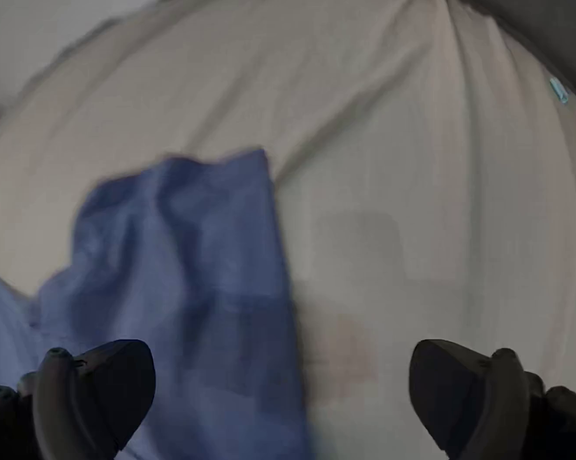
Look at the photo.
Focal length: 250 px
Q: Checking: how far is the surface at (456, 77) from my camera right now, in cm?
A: 18.8 centimeters.
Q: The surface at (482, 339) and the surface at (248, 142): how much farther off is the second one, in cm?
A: 7.3 centimeters.
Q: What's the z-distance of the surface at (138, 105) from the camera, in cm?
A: 22.8 centimeters.
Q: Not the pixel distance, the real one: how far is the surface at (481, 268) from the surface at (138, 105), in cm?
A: 34.8 centimeters.
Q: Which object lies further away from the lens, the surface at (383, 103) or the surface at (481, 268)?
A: The surface at (383, 103).
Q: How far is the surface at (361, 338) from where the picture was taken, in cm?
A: 11.6 centimeters.
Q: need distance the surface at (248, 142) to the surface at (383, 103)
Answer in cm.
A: 11.6 centimeters.
